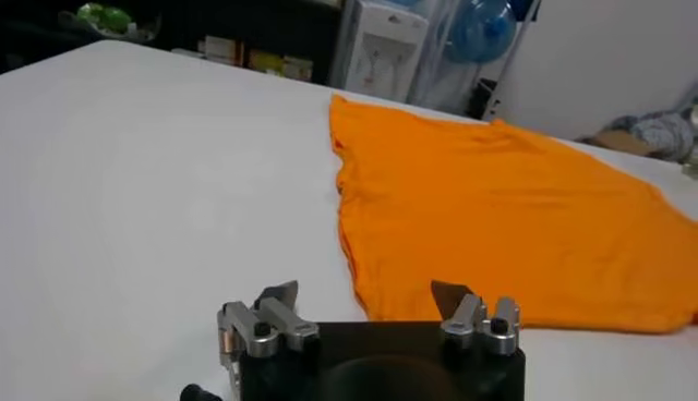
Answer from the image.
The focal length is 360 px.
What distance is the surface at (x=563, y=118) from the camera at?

86.1 in.

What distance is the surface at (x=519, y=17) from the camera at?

61.0 in.

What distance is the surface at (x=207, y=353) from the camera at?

7.6 in.

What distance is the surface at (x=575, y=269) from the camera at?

13.4 in.

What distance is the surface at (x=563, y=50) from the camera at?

77.4 in.

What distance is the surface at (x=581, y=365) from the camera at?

9.7 in.

